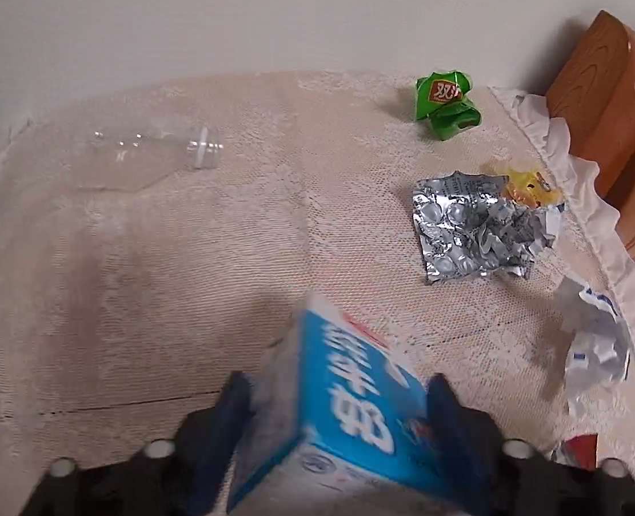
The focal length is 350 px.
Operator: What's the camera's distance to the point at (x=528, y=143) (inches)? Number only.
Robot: 13.2
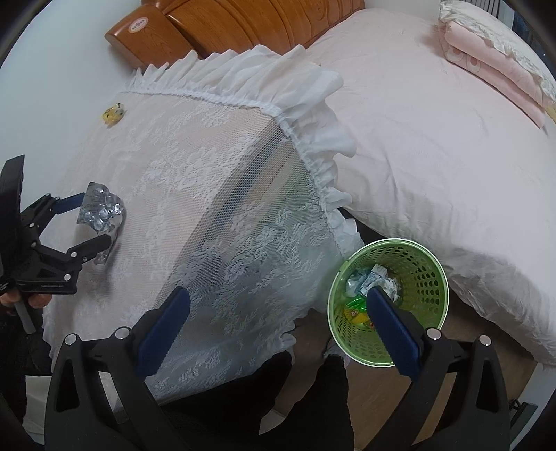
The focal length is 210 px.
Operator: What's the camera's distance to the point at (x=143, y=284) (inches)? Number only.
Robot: 6.8
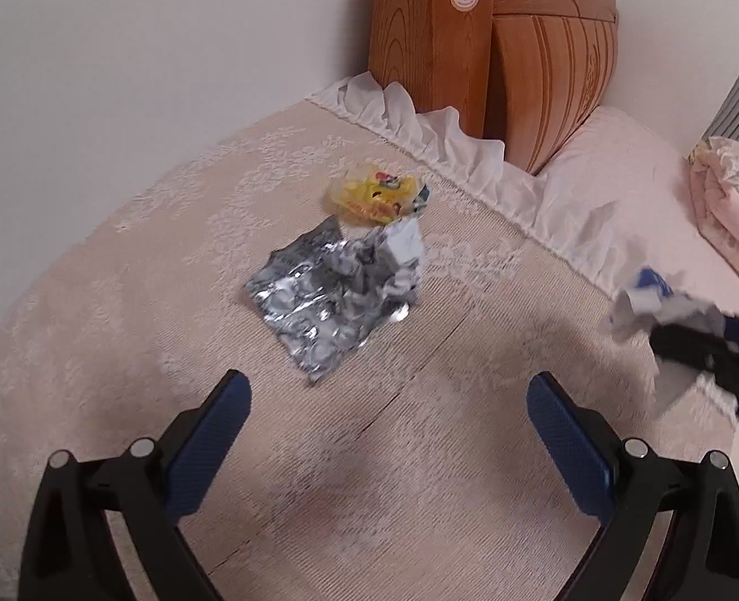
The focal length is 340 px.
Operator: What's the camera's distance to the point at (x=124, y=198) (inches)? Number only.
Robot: 10.1
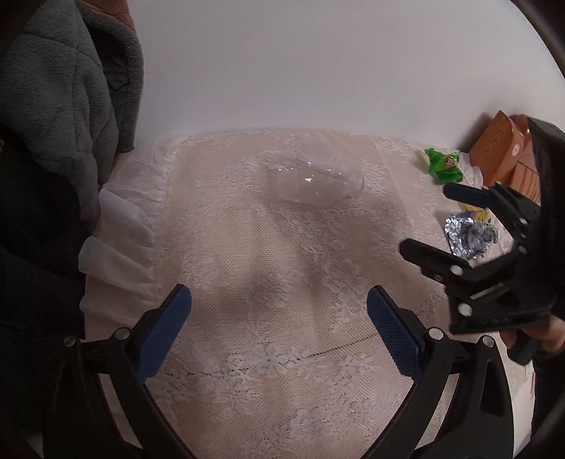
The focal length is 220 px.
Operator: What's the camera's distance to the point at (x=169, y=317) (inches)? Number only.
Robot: 3.4
